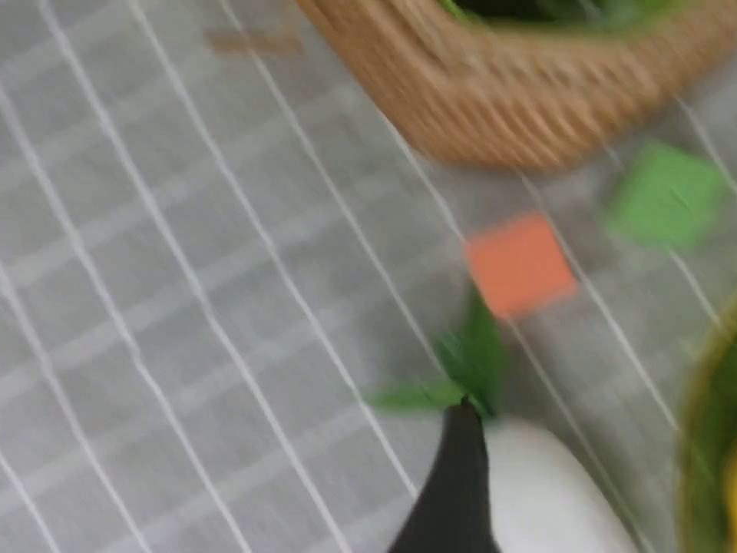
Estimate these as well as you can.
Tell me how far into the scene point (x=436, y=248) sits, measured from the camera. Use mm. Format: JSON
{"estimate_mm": 326}
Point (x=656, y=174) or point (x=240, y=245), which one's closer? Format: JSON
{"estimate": "point (x=656, y=174)"}
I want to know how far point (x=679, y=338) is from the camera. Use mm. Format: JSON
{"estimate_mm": 311}
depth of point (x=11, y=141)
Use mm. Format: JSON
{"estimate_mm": 351}
